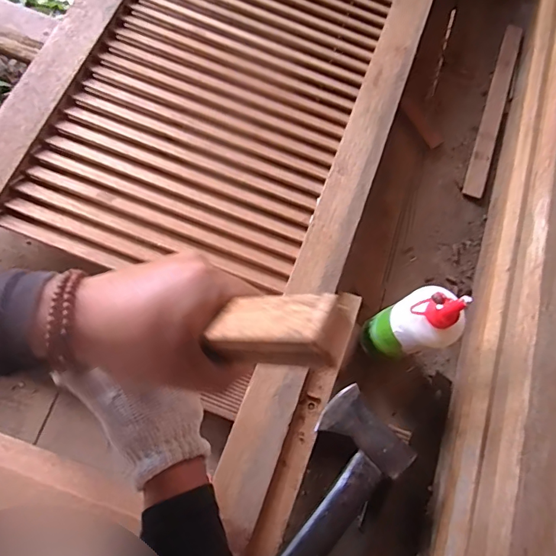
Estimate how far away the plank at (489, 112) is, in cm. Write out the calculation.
Opposite edges: (517, 26), (471, 197)
Actual size: about 31.8 cm
Apparent size = sqrt((517 - 471)^2 + (197 - 26)^2) = 177 px
Focal length: about 430 px
Depth = focal length * actual size / apparent size = 430 * 31.8 / 177 = 77.3 cm
